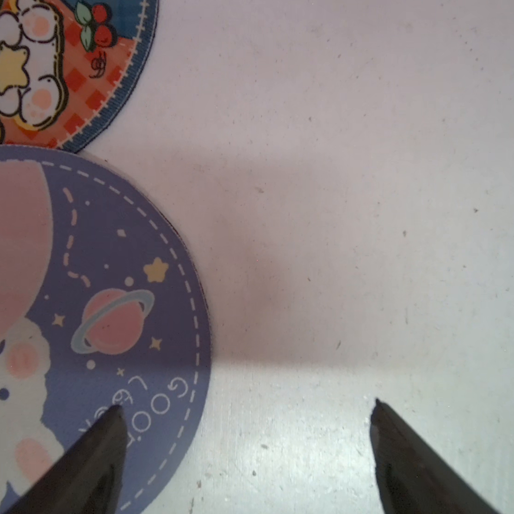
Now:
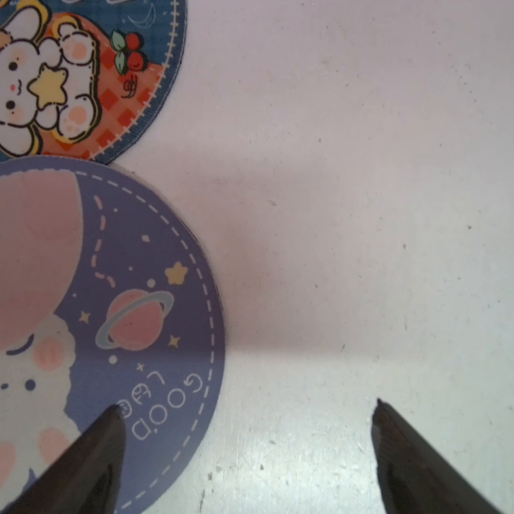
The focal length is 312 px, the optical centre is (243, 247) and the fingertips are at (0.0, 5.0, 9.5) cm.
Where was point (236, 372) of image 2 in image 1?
[224, 374]
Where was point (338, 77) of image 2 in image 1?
[329, 47]
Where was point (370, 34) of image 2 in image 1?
out of view
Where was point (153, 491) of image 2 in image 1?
[139, 501]
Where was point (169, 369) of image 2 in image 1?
[151, 373]
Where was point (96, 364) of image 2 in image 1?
[73, 370]
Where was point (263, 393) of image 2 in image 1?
[254, 396]
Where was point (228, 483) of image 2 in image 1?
[218, 490]
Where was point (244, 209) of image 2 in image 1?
[228, 197]
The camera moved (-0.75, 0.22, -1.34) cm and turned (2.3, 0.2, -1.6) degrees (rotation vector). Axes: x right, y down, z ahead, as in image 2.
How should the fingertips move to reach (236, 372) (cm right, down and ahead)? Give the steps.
Same point in image 1: (224, 374)
Lens distortion: small
Without the rotation = (224, 374) rotated by (-2.3, -0.2, 1.6) degrees = (219, 388)
Disparity in x = 219 - 236 = -17 px
Pixels from centre = 219 - 243 = -24 px
Depth = (focal length · move right - pixels from centre · move ahead) / disparity = (312 · (-0.75) - (-24) · (-1.34)) / (-17) = (-234 - 32.16) / (-17) = -266.16 / (-17) = 15.7 cm
Right of the camera ≈ -0.4 cm
Down from the camera ≈ 5.8 cm
From the fingertips = (right, down, depth) - fingertips = (-0.4, 5.8, 15.7) - (0.0, 5.0, 9.5) = (-0.4, 0.8, 6.2) cm
Between the fingers? no
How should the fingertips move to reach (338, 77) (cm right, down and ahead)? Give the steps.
Same point in image 1: (329, 47)
Lens distortion: small
Without the rotation = (329, 47) rotated by (-2.3, -0.2, 1.6) degrees = (331, 67)
Disparity in y = 67 - 77 = -10 px
Pixels from centre = 67 - 247 = -180 px
Depth = (focal length · move down - pixels from centre · move ahead) / disparity = (312 · 0.22 - (-180) · (-1.34)) / (-10) = (68.64 - 241.2) / (-10) = -172.56 / (-10) = 17.3 cm
Right of the camera ≈ 5.2 cm
Down from the camera ≈ -8.9 cm
From the fingertips = (right, down, depth) - fingertips = (5.2, -8.9, 17.3) - (0.0, 5.0, 9.5) = (5.2, -13.9, 7.8) cm
Between the fingers? no
